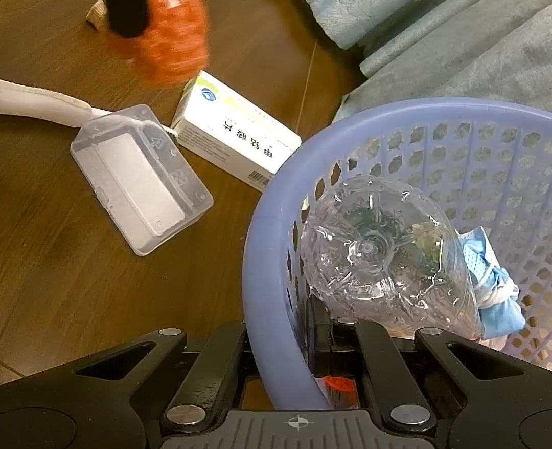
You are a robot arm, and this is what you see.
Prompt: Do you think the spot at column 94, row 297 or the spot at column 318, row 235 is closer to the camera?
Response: The spot at column 318, row 235 is in front.

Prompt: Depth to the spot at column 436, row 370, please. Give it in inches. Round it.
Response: The depth is 3 in.

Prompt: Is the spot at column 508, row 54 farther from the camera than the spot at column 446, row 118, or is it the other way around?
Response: The spot at column 508, row 54 is more distant.

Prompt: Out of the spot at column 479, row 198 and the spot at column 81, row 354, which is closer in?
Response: Should be the spot at column 81, row 354.

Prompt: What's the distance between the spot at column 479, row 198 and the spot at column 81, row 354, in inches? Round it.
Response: Best guess: 9 in.

